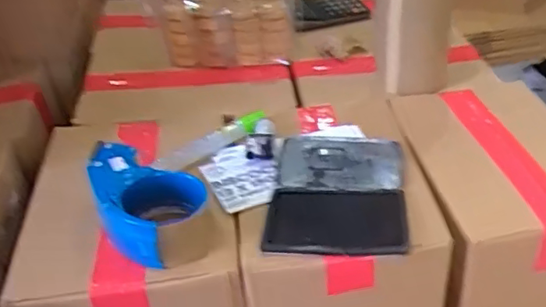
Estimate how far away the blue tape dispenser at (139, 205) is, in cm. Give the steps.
Edges: (90, 155), (205, 208)
Actual span ≈ 12.2 cm
Span in pixels = sqrt((205 - 90)^2 + (208 - 155)^2) = 127 px
Focal length ≈ 590 px
Depth = focal length * actual span / span in pixels = 590 * 12.2 / 127 = 56.7 cm
